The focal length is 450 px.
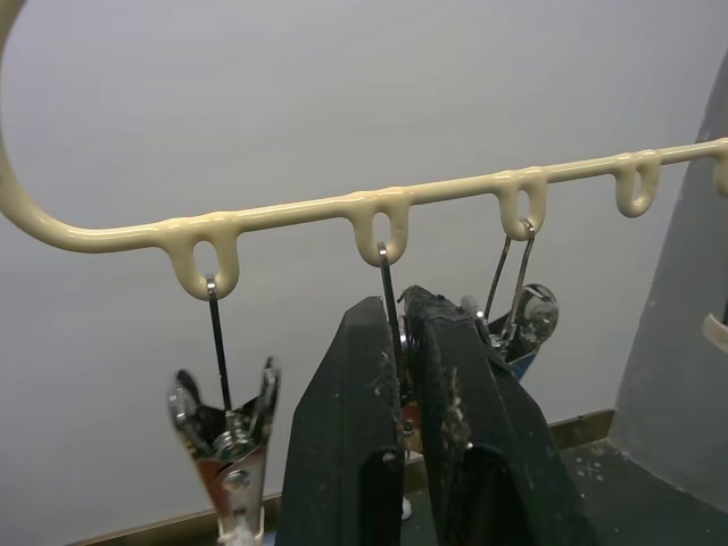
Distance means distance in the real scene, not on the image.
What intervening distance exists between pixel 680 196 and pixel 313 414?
100.8cm

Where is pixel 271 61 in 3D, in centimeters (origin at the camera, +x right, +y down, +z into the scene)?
(-11.6, -26.6, 57.8)

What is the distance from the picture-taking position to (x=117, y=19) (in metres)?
0.52

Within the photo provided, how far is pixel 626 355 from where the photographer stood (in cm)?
102.7

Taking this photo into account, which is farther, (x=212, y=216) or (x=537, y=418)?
(x=212, y=216)

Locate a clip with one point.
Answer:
(411, 423)

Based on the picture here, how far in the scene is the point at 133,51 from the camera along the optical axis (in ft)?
1.75

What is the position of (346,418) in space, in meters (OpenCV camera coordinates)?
(-0.002, 0.021, 0.063)

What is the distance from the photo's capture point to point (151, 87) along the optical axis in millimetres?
554

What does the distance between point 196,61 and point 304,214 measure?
534mm

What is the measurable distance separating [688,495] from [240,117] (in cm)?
121.9

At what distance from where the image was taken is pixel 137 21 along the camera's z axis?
52.3cm

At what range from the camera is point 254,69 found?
57.7cm

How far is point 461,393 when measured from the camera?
2.59 inches

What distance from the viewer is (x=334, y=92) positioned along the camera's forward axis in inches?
24.24

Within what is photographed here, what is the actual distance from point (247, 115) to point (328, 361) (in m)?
0.58

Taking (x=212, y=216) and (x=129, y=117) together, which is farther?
(x=129, y=117)

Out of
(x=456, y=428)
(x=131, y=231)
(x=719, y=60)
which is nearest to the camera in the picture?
(x=456, y=428)
